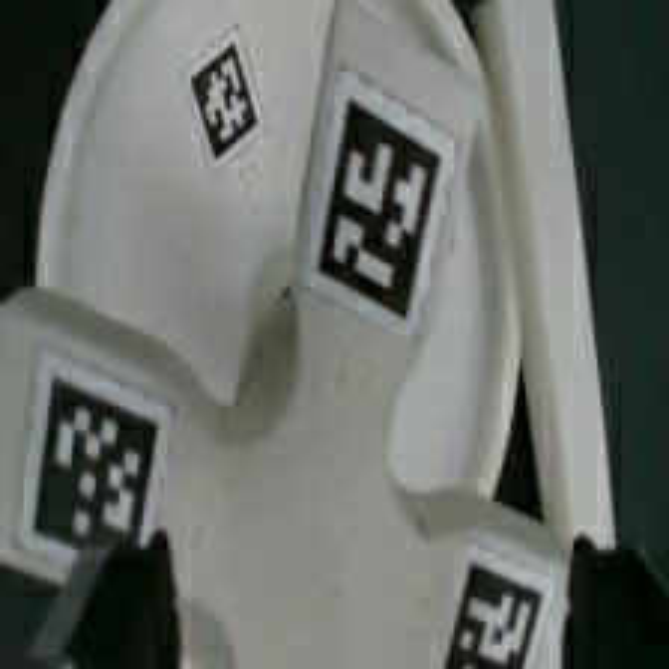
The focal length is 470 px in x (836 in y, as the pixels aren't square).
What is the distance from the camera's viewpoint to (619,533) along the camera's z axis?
0.839ft

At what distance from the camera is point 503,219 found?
20.9 cm

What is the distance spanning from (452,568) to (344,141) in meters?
0.060

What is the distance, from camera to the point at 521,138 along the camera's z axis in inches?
7.54

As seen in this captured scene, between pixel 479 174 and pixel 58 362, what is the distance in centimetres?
17.2

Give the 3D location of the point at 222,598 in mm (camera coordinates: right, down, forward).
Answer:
(-25, 32, 101)

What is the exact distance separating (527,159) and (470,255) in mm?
37

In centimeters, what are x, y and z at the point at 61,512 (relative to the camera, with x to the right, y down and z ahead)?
(-5.4, 2.0, 9.3)

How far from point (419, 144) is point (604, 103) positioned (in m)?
0.173

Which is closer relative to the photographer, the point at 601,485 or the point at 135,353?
the point at 135,353

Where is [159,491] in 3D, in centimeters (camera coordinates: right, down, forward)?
(-3.6, 1.8, 9.5)

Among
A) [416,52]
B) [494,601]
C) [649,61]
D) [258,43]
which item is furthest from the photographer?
[649,61]

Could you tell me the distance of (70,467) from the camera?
0.092m

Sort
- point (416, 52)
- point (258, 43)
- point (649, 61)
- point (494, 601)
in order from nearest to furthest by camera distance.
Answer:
point (416, 52) < point (494, 601) < point (258, 43) < point (649, 61)

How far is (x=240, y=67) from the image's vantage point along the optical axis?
197 mm

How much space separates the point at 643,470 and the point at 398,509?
0.691 ft

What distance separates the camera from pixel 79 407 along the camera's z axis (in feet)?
0.296

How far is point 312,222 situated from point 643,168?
20.8 cm

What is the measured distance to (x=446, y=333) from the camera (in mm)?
225

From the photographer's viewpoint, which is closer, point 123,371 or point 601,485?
point 123,371

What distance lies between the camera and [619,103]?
0.223m

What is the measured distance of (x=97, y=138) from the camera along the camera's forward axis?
18.8cm

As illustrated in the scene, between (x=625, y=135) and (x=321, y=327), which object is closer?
(x=321, y=327)
